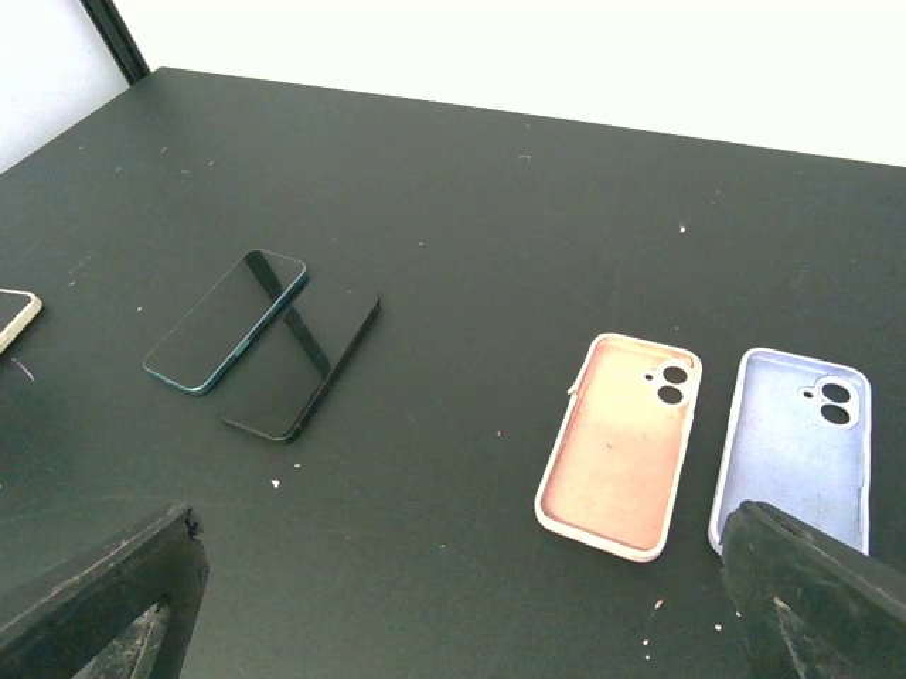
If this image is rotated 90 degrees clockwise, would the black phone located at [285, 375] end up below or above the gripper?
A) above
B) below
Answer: A
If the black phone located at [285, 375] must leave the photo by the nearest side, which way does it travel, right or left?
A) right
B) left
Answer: B
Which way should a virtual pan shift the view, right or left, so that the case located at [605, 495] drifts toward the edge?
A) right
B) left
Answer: B
